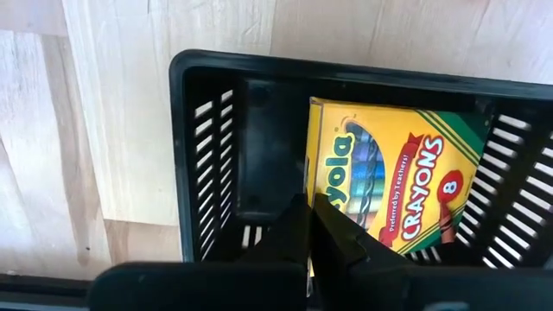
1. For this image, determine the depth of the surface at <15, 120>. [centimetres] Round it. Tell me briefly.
15 cm from the camera.
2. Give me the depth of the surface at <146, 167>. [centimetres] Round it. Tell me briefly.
Close to 17 cm.
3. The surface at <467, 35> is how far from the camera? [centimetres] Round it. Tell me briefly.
Roughly 14 cm.
